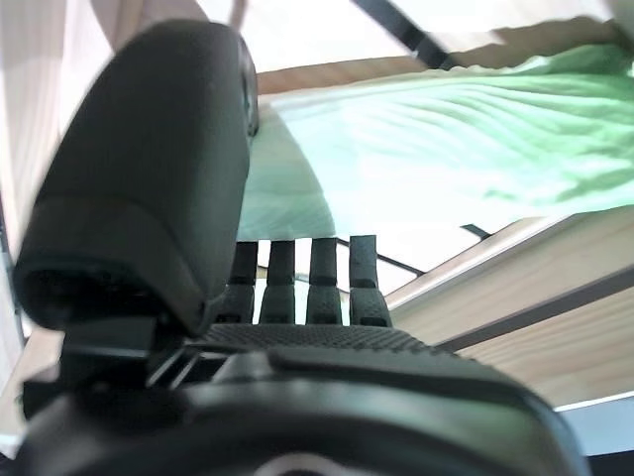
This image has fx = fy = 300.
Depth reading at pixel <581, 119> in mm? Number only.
132
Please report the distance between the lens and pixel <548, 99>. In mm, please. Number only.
133
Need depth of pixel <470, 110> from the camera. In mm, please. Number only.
136
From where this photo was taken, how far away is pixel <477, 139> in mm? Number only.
138
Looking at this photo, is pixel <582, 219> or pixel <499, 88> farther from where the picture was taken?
pixel <582, 219>
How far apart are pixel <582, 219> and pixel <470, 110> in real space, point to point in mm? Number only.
186
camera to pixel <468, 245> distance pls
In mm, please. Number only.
292
